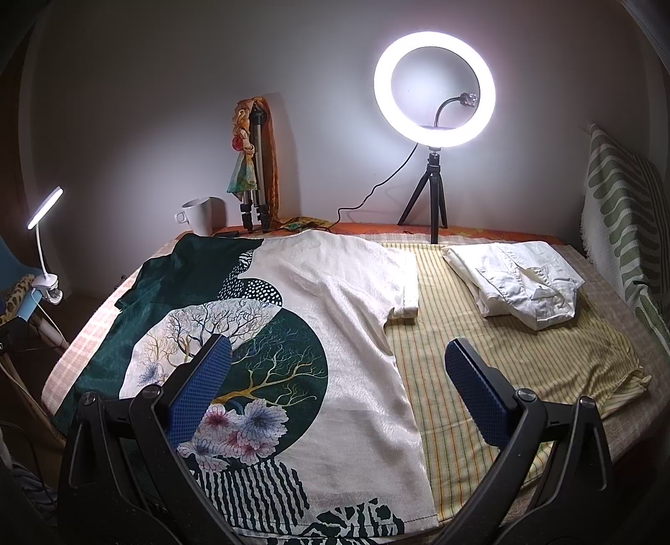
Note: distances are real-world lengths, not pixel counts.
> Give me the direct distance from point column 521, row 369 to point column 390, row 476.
20.9 cm
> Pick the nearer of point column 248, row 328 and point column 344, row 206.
point column 248, row 328
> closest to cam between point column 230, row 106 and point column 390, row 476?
point column 390, row 476
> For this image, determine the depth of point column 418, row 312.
36.1 cm
